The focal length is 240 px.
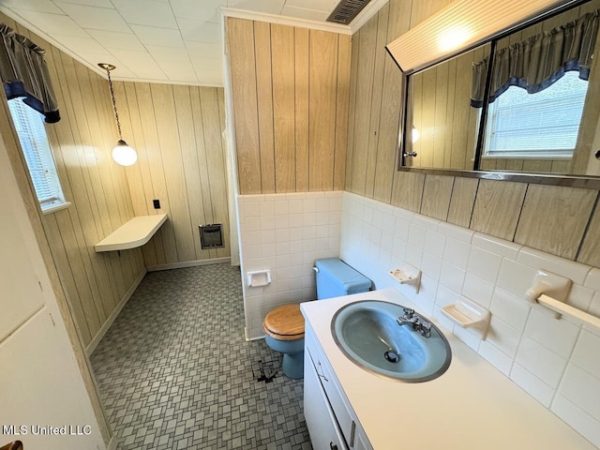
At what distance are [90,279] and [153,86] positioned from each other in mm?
2223

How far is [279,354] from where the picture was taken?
1.93 meters

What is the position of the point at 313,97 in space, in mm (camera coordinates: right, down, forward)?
(98, -919, 1711)

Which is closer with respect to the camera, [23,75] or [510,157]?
[510,157]

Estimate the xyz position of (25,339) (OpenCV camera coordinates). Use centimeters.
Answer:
(-95, 40, 82)

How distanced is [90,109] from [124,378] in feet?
7.96

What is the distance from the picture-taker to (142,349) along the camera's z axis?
202 cm

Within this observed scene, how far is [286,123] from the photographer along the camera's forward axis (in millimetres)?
1704

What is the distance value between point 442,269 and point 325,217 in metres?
1.01

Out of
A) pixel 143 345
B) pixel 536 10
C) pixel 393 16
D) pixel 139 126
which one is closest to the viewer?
pixel 536 10

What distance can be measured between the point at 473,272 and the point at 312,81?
154cm

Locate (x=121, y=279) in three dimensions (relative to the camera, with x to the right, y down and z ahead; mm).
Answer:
(-1990, 611, 2635)

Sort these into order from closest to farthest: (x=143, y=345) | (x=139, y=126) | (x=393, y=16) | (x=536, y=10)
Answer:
1. (x=536, y=10)
2. (x=393, y=16)
3. (x=143, y=345)
4. (x=139, y=126)

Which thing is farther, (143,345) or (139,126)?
(139,126)

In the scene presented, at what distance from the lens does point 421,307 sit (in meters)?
1.18

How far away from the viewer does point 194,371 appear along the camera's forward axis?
1.79 meters

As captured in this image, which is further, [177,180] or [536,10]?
[177,180]

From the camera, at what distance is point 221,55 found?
2.07 metres

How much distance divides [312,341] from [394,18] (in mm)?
1726

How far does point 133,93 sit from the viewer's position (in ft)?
9.01

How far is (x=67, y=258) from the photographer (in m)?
1.79

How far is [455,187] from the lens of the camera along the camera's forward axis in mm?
985

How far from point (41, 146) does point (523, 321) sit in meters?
2.85
